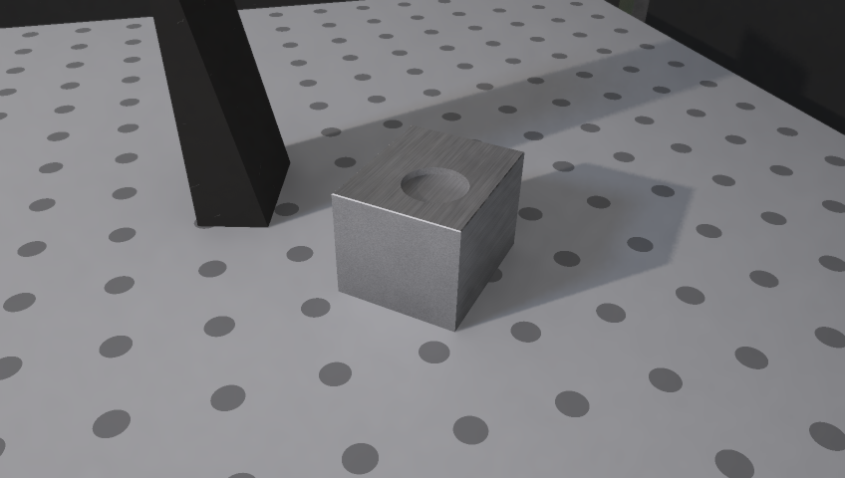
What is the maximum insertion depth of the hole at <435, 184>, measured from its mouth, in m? 0.004 metres.
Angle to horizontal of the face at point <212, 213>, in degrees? 90 degrees.
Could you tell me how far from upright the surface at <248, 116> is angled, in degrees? 12 degrees.
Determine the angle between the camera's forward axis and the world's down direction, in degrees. 54 degrees.
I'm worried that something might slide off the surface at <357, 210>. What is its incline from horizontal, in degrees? 90 degrees.
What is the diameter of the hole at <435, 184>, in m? 0.036 metres.
